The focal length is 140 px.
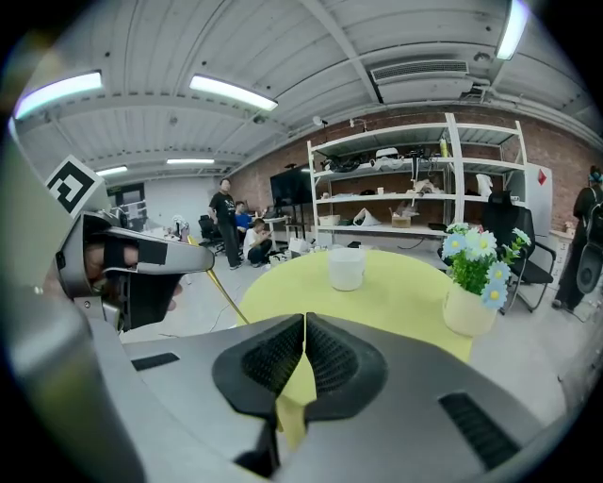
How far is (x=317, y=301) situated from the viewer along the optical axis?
13.63 inches

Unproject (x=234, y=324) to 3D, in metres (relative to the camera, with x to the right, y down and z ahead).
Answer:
(-0.741, 0.879, 1.318)

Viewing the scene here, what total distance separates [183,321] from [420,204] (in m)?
3.74

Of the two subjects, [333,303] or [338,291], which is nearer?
[333,303]

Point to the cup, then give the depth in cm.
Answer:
(346, 268), 34.2 cm

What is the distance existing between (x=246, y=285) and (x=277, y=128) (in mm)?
3477

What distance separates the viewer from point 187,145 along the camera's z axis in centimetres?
279.7

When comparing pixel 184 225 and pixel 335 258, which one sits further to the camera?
pixel 184 225

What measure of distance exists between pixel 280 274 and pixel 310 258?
0.18 m

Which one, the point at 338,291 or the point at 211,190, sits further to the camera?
the point at 211,190

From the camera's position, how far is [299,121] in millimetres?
2845

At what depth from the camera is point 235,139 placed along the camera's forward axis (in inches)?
124.32

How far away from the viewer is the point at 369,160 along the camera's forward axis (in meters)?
1.75

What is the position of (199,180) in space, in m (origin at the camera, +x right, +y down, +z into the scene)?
(-4.217, -2.488, 4.767)

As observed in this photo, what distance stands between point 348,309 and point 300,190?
283.0 centimetres

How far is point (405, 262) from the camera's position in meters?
0.47

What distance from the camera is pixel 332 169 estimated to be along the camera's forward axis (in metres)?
2.02

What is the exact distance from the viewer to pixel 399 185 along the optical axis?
208.1cm
